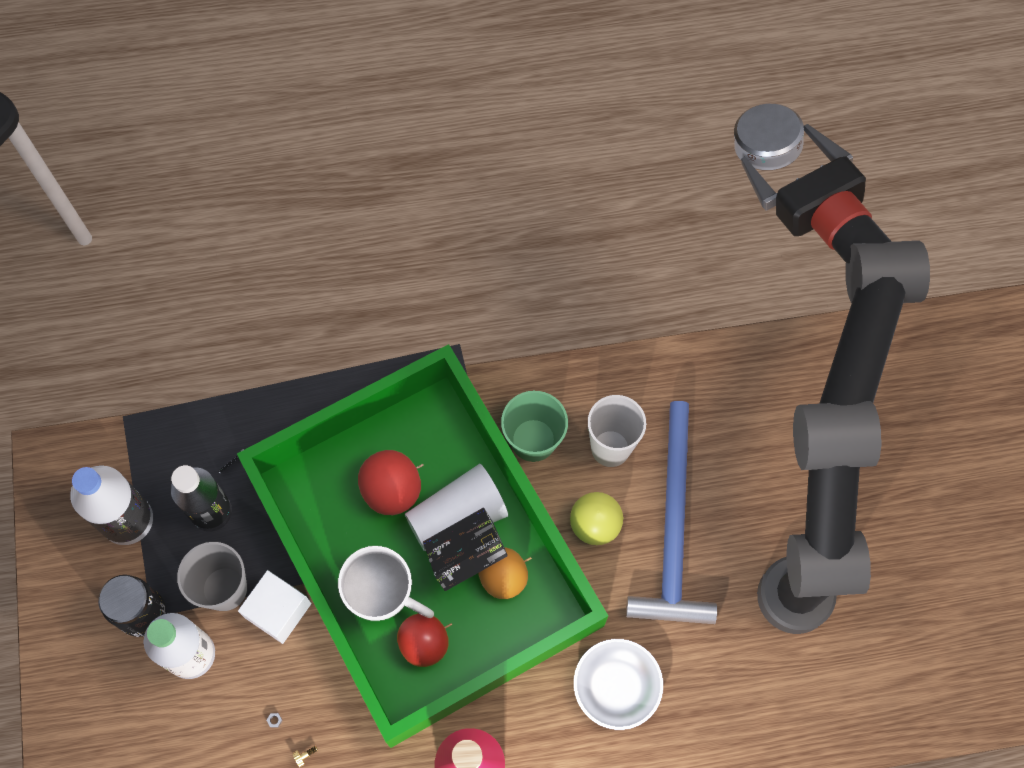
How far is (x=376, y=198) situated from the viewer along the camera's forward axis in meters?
2.694

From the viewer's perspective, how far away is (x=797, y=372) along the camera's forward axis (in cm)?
182.4

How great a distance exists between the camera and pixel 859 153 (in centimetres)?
273.3

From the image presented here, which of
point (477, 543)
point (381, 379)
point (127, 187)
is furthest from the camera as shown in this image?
point (127, 187)

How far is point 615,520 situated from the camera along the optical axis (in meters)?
1.695

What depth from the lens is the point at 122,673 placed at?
1686 mm

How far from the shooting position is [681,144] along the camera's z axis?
2.738 m

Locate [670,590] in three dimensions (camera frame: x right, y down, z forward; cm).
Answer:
(19.6, 25.6, 169.8)

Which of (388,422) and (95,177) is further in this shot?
(95,177)

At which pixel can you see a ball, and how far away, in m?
(596, 518), 1.687 m

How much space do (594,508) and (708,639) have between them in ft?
0.714

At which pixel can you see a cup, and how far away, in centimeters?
[615, 429], 178.3 centimeters

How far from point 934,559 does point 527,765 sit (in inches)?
22.68

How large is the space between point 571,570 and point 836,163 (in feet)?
1.908

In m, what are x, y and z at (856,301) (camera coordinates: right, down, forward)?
(0.387, -0.093, 1.541)

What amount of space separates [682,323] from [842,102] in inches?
23.40

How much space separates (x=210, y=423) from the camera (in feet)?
5.892

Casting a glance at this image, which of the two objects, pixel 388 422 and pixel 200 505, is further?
pixel 388 422

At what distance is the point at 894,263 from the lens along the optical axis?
1542 mm
